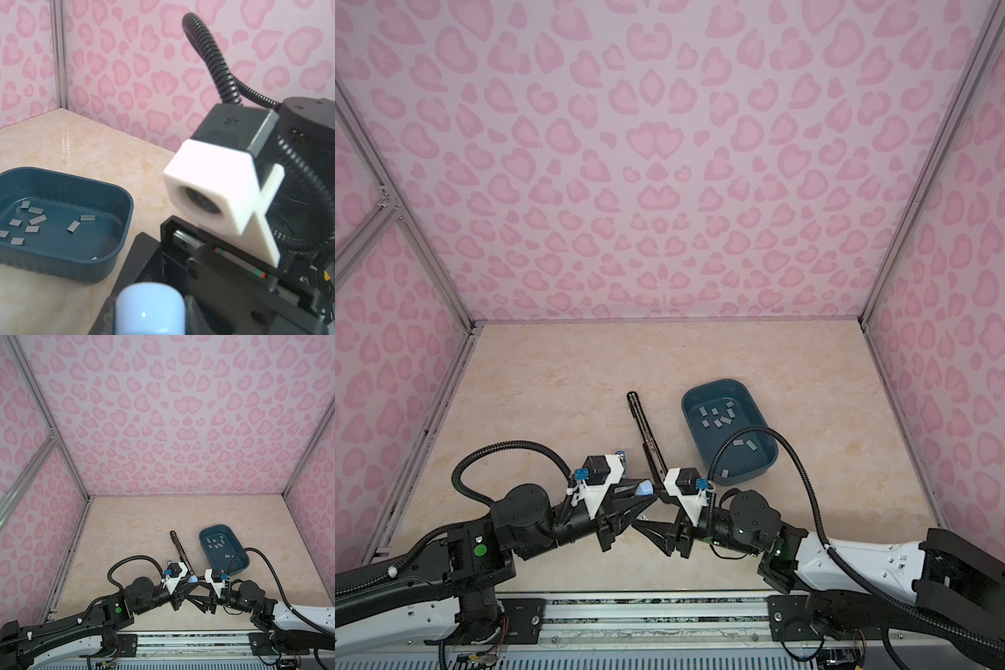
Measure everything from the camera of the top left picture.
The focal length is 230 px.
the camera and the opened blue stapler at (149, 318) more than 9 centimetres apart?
nope
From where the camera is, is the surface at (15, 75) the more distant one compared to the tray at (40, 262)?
yep
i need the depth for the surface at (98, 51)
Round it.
74 centimetres
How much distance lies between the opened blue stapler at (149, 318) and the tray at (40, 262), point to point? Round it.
30 centimetres
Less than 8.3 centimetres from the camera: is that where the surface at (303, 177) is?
nope
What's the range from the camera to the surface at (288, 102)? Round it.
18 centimetres
